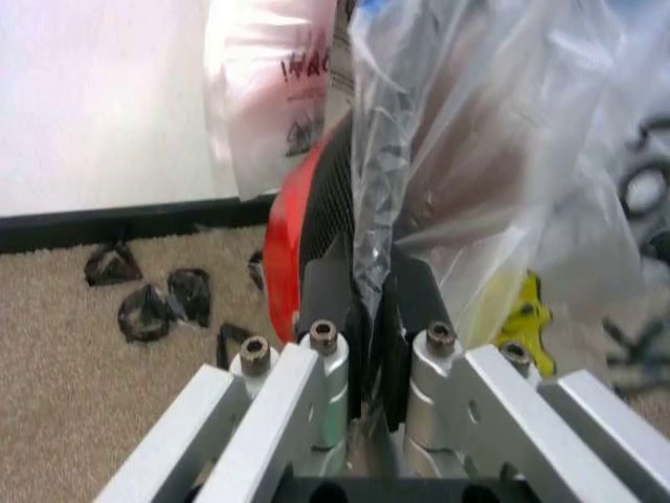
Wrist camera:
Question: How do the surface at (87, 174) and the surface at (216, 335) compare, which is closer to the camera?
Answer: Looks like the surface at (87, 174).

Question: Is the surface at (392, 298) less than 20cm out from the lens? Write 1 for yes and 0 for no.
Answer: 1

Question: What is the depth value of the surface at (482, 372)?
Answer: Estimated at 7.1cm.

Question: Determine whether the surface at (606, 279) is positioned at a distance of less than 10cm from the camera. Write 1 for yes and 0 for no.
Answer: 0

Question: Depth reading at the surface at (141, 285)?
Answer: Roughly 46.4cm.

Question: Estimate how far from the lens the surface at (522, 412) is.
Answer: It's 6.3cm away.

